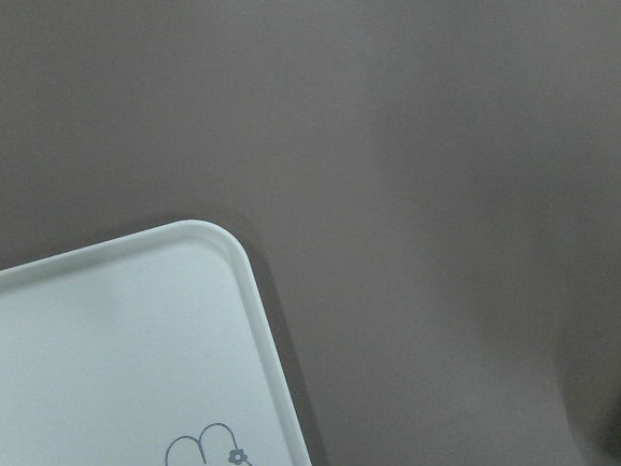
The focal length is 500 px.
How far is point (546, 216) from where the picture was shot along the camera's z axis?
366 mm

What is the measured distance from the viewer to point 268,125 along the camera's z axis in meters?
0.322

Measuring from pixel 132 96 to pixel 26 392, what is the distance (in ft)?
0.595

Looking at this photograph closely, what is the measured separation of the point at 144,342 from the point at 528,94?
316mm

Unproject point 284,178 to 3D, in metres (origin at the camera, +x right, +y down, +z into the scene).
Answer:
(-0.017, -0.035, 0.322)

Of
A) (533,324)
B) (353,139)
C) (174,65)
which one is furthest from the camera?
(533,324)

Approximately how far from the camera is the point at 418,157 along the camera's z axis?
34.5 cm

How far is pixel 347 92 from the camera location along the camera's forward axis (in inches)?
13.26

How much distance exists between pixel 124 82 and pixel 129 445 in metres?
0.214

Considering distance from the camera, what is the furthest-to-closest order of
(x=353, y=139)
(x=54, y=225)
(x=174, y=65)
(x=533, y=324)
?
(x=533, y=324), (x=353, y=139), (x=174, y=65), (x=54, y=225)

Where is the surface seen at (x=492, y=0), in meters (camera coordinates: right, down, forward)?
(0.133, -0.170, 0.369)

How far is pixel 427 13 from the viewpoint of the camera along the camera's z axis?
0.355 metres

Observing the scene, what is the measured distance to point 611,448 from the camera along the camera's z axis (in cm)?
36.4

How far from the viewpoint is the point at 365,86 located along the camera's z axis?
1.116ft

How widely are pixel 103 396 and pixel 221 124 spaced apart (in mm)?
177

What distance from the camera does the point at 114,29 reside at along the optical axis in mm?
305

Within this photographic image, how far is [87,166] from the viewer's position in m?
0.295

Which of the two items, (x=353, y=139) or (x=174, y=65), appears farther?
(x=353, y=139)

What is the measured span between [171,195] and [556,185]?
10.79 inches

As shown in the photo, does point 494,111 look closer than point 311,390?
No

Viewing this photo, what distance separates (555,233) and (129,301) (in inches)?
11.72

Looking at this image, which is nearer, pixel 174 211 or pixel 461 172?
pixel 174 211

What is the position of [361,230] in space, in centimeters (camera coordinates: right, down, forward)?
(3.3, -0.1, 33.2)
